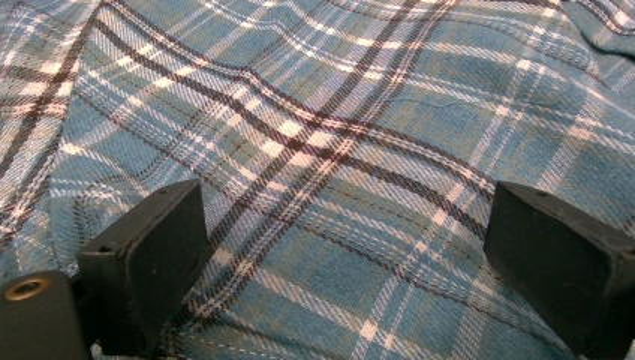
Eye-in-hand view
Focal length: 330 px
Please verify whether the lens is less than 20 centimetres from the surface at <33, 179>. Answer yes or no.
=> yes
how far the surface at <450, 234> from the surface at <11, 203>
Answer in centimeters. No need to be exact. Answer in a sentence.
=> In the real scene, the surface at <450, 234> and the surface at <11, 203> are separated by 13 centimetres, point to point.
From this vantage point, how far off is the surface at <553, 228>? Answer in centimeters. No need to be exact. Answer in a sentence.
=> Along the camera's viewing axis, the surface at <553, 228> is 6 centimetres out.
